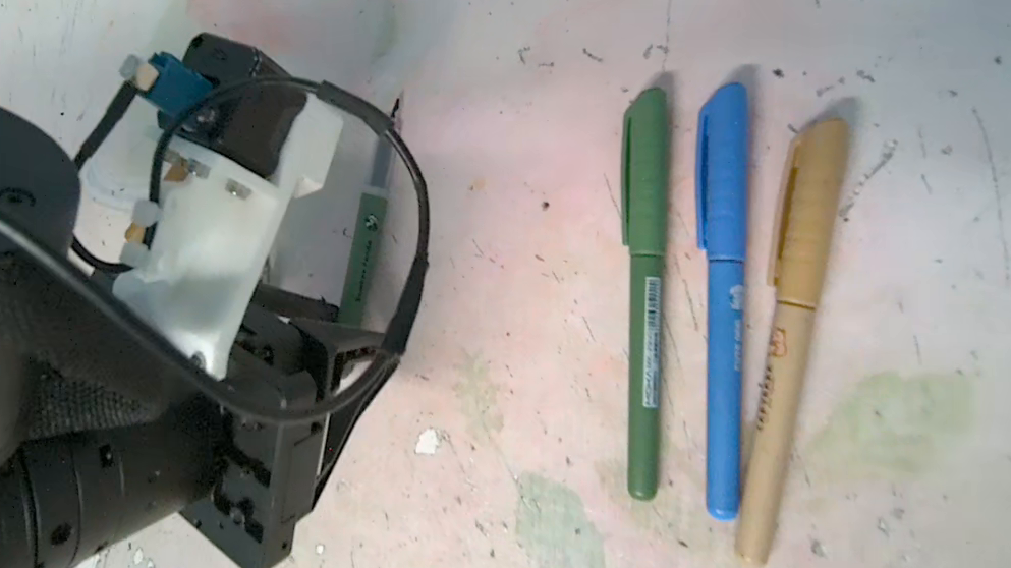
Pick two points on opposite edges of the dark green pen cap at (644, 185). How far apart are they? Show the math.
Actual span: about 5.7 cm
Edges: (642, 252), (647, 88)
Span in the image = sqrt((647 - 642)^2 + (252 - 88)^2) = 164 px
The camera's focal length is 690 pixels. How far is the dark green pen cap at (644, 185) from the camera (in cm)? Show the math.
Distance = focal length * actual span / span in the image = 690 * 5.7 / 164 = 24.0 cm
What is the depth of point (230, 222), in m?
0.192
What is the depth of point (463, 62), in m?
0.311
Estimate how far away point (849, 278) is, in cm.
22.5
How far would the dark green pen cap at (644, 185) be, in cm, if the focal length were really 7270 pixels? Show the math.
Distance = focal length * actual span / span in the image = 7270 * 5.7 / 164 = 252.7 cm
